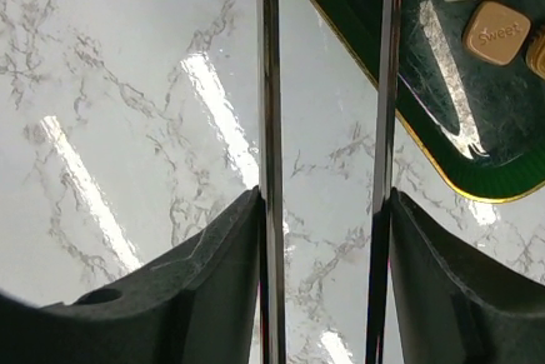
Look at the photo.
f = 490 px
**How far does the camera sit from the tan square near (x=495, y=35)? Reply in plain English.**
Roughly 0.225 m from the viewpoint.

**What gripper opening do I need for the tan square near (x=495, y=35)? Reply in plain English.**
Approximately 0.026 m.

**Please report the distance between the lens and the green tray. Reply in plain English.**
The green tray sits about 0.249 m away.

